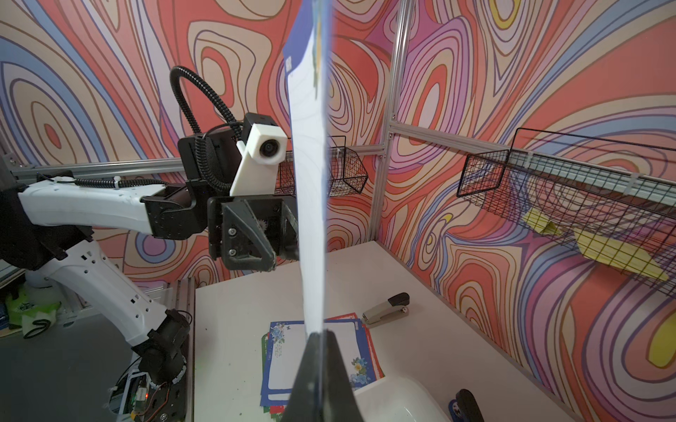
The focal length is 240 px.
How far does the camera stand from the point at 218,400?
0.488 metres

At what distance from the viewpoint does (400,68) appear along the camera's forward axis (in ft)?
2.630

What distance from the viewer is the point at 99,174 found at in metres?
0.578

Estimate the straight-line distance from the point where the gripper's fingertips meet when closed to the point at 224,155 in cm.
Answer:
27.0

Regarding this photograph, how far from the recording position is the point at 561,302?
52.7 cm

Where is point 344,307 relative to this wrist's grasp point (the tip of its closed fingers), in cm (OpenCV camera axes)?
(5.3, 22.3, 61.9)

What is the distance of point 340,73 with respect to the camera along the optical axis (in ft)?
2.469

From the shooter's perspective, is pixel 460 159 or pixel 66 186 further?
pixel 460 159

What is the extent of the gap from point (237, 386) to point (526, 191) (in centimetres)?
76.3

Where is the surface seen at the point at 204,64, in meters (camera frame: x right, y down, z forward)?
(-0.308, -0.343, 0.595)

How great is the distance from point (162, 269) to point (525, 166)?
1007 mm

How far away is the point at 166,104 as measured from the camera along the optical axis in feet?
1.947

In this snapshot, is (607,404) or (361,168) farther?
(361,168)

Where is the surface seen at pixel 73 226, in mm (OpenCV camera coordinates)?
(-410, 24, 382)

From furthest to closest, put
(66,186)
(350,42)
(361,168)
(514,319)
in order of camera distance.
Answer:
(361,168) → (350,42) → (514,319) → (66,186)

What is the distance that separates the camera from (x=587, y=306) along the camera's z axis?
1.609 ft

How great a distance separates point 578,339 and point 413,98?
71.7 centimetres

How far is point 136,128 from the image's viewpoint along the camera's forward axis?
585mm

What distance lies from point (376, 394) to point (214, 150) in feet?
1.663

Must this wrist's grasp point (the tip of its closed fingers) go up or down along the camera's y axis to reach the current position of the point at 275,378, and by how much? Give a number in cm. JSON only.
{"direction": "down", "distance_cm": 30.1}

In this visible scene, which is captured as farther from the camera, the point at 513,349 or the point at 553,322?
the point at 513,349

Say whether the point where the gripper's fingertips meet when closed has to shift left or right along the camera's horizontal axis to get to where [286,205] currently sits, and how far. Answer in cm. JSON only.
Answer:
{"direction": "left", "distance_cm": 4.7}

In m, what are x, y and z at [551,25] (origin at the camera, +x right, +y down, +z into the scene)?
(0.448, -0.345, 0.470)

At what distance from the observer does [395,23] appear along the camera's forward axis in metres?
0.763

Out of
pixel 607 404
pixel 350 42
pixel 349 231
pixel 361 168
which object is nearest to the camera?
pixel 607 404

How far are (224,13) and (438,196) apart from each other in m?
0.762

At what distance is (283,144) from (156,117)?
54.4 centimetres
